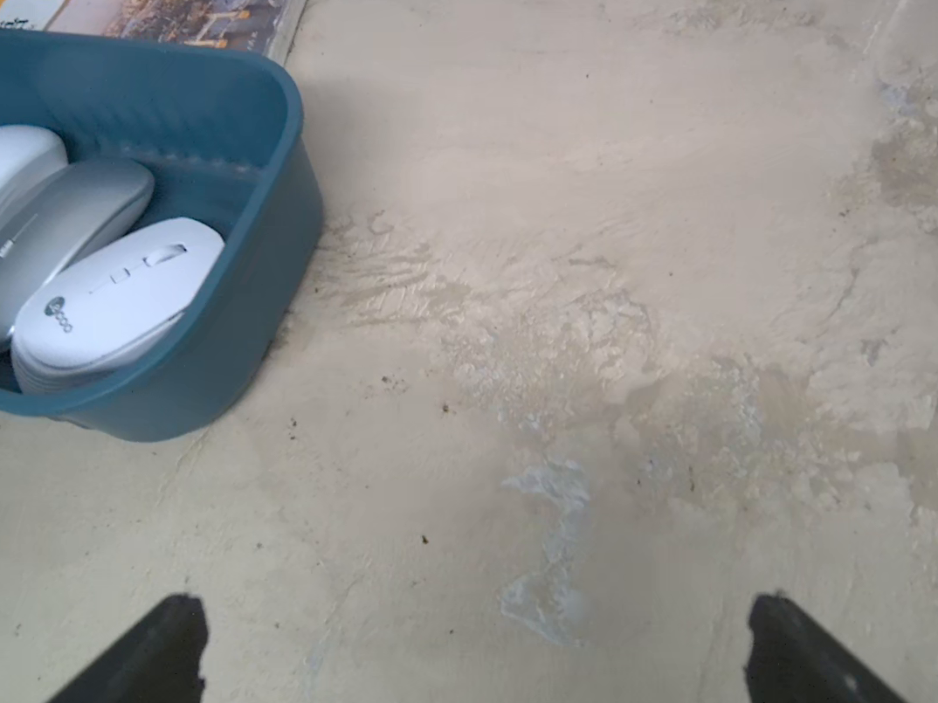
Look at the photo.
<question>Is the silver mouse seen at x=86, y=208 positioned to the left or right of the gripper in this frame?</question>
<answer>Going by the photo, left.</answer>
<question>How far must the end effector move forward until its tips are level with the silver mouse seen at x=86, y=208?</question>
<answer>Close to 0.214 meters.</answer>
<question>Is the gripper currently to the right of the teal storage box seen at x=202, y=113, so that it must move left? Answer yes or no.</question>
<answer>Yes.</answer>
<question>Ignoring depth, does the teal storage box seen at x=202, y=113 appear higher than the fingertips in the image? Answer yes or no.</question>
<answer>Yes.</answer>
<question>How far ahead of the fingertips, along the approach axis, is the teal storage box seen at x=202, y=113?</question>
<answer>Looks like 0.235 meters.</answer>
